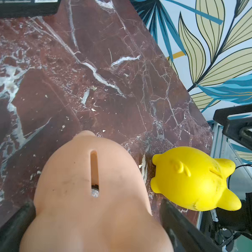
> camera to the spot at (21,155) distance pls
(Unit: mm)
157 millimetres
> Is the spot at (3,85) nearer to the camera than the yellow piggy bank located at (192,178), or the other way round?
the spot at (3,85)
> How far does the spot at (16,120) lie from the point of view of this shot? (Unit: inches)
6.4 inches
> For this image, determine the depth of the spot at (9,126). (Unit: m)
0.154 metres
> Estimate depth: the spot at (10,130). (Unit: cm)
15.4 centimetres
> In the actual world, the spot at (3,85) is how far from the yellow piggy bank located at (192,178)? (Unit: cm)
30.4 centimetres
